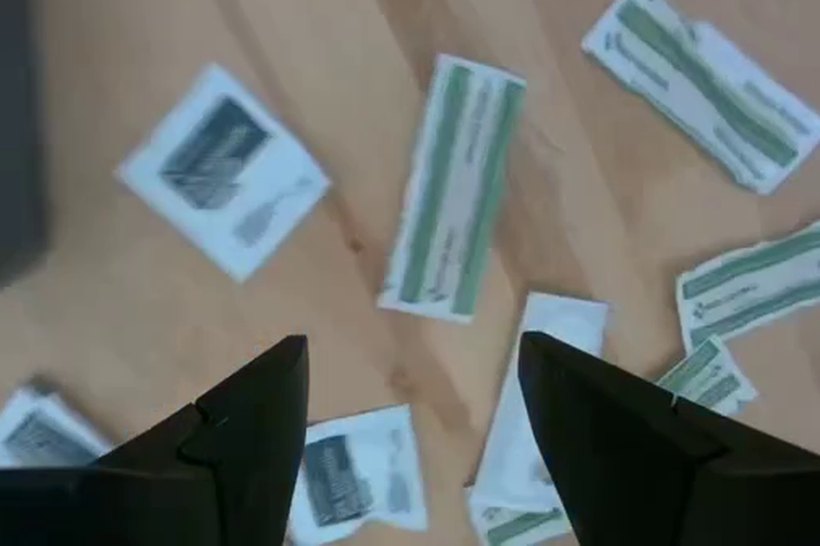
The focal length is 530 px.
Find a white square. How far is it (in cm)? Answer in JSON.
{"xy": [224, 170], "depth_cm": 18.1}
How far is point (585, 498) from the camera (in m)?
0.08
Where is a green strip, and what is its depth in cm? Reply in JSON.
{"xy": [451, 185], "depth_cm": 18.6}
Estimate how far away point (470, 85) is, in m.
0.18
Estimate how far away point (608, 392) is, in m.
0.08
